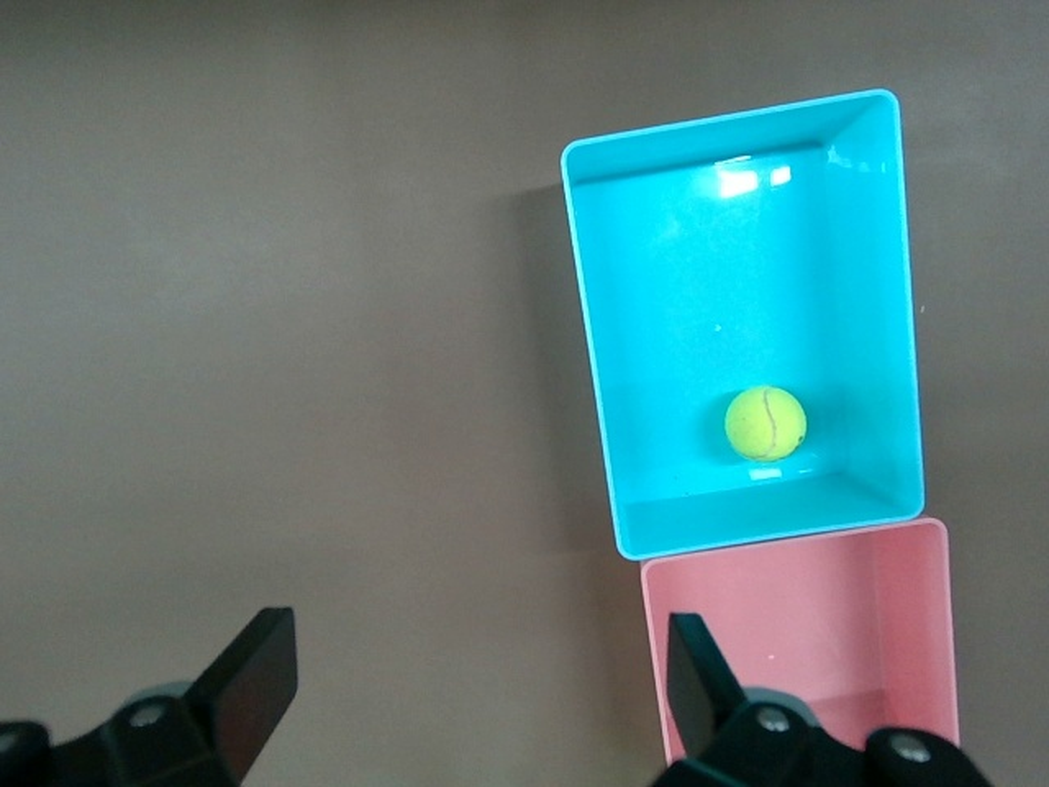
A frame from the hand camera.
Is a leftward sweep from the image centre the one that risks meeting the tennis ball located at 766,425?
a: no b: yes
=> a
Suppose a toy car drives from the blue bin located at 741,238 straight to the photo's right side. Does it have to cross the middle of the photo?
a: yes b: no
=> b
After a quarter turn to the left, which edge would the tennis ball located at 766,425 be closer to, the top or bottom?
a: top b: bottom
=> a
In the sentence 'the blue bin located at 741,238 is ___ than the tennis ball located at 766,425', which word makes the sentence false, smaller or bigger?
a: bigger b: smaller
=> b
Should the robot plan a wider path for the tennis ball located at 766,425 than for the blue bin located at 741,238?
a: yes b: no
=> b
